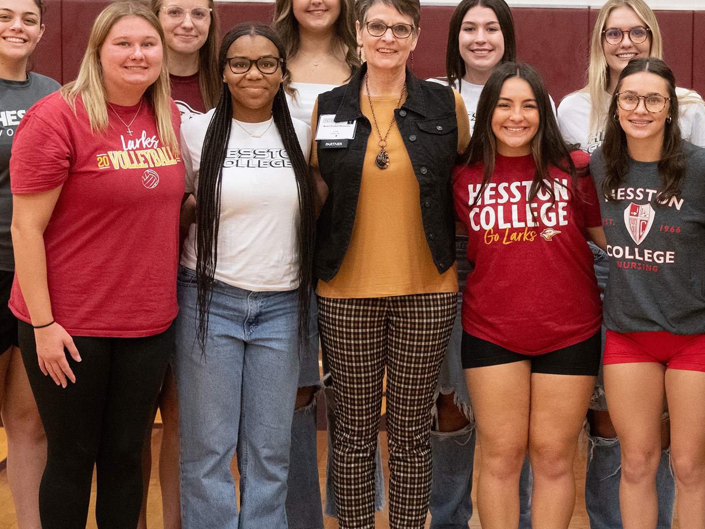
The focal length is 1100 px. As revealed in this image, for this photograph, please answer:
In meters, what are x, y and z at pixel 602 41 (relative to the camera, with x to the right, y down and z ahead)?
(0.71, -0.63, 3.10)

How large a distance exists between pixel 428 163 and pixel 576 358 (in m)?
0.62

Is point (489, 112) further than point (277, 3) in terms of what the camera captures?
No

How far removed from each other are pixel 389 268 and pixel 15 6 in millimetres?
1217

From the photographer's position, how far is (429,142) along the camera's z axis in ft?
9.11

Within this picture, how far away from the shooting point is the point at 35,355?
8.91ft

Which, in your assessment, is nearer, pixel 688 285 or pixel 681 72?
pixel 688 285

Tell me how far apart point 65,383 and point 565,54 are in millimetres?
4937

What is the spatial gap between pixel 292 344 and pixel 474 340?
1.55 ft

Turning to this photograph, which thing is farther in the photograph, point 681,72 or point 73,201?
point 681,72

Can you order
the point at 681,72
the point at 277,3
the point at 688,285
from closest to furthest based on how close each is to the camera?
the point at 688,285
the point at 277,3
the point at 681,72

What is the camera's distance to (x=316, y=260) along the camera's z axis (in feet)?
9.28

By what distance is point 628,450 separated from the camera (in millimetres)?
2772

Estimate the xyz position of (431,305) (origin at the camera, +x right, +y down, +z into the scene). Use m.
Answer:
(0.20, 0.10, 2.80)

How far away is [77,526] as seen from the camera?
2.81 metres

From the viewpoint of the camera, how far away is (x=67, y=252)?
8.85ft

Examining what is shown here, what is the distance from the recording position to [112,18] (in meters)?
2.73

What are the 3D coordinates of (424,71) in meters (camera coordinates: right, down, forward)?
(0.46, -1.22, 6.97)

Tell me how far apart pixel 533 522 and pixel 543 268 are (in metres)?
0.69

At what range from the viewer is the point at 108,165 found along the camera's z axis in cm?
268

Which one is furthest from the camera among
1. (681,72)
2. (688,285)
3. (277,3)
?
(681,72)

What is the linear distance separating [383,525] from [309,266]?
134 centimetres

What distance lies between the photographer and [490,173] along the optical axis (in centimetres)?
275
